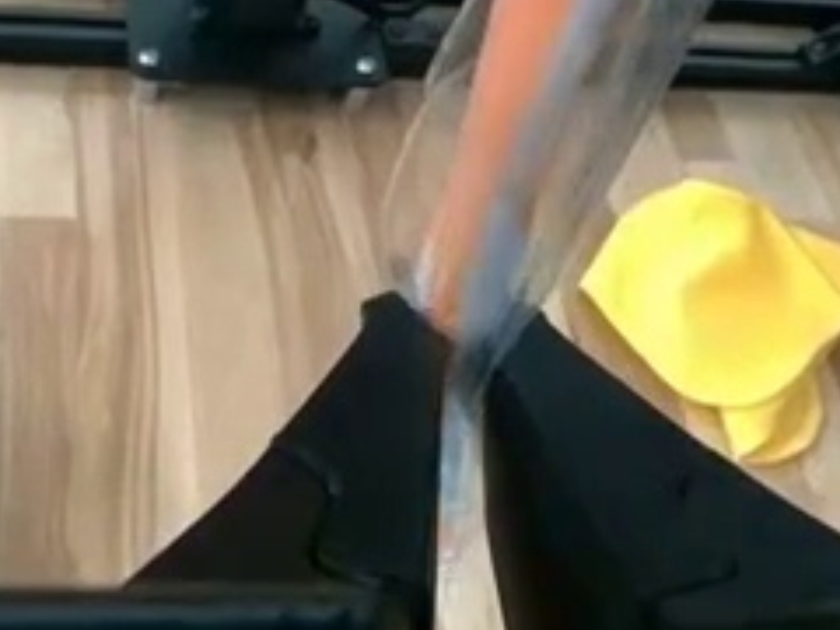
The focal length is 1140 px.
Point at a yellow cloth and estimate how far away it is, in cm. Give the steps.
Location: (726, 292)
Edges: (599, 249), (817, 360)
Span in pixels = sqrt((817 - 599)^2 + (360 - 249)^2) = 245 px
Physical span ≈ 11.1 cm
Distance from the camera = focal length * physical span / span in pixels = 1140 * 11.1 / 245 = 51.6 cm
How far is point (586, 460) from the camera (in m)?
0.074
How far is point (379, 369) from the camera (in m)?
0.090
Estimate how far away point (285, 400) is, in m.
0.472
